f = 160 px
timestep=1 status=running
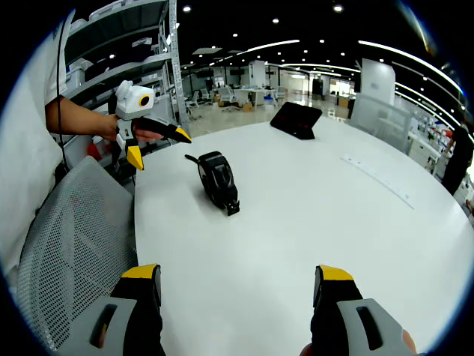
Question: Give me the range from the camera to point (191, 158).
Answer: Looks like 17.8 inches.

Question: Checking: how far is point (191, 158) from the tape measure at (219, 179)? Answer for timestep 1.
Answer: I'd say 9.1 inches.

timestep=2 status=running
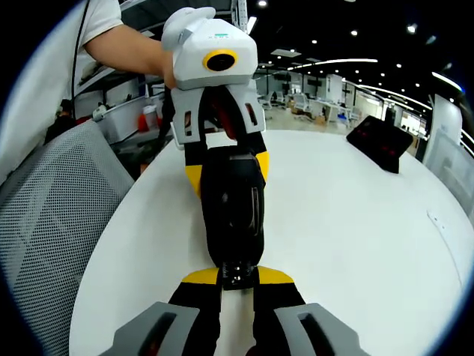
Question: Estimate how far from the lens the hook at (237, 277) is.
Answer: Around 4.1 inches.

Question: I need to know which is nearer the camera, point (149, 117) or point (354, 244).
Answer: Point (354, 244), I think.

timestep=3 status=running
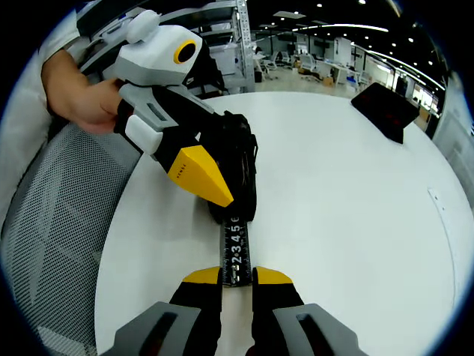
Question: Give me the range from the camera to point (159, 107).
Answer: Somewhere near 4.5 inches.

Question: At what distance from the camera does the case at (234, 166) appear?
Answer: Maybe 5.1 inches.

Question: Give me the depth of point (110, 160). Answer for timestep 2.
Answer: Point (110, 160) sits about 9.0 inches away.

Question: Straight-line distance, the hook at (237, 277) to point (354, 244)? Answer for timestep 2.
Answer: Close to 5.1 inches.

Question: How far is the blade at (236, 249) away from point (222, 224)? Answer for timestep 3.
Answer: Close to 1.2 inches.

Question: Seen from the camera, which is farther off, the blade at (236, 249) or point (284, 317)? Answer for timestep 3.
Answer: The blade at (236, 249) lies farther out.

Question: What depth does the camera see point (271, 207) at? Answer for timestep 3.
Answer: The camera is 6.5 inches from point (271, 207).

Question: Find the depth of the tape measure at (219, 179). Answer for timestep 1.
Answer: The depth is 10.1 inches.

